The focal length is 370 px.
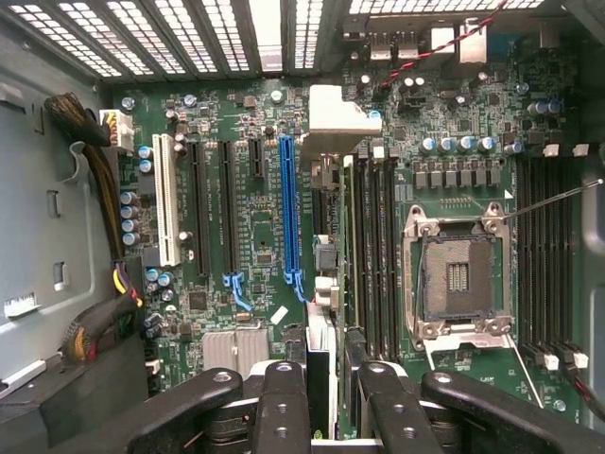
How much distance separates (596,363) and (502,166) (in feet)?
0.500

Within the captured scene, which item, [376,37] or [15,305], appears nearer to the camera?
[15,305]

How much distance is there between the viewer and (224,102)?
25.2cm

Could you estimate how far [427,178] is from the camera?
0.843 ft

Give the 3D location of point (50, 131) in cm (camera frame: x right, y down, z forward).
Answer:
(-13.3, -5.3, 19.5)

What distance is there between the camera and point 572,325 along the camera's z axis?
263 millimetres

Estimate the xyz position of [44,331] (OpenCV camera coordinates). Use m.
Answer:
(-0.127, 0.049, 0.182)

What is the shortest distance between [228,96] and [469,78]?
0.545 ft

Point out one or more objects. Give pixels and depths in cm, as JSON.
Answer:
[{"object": "motherboard", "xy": [237, 189], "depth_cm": 25.5}, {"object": "gpu", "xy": [321, 379], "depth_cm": 12.9}]

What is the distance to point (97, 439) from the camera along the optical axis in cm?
7.4

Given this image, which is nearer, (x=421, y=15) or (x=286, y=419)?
(x=286, y=419)

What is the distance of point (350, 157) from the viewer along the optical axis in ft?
0.772

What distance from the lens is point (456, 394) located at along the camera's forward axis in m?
0.094

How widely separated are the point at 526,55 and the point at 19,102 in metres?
0.299

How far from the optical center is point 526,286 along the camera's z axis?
26.0 cm

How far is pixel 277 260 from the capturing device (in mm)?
258

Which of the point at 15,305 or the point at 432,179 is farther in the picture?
the point at 432,179
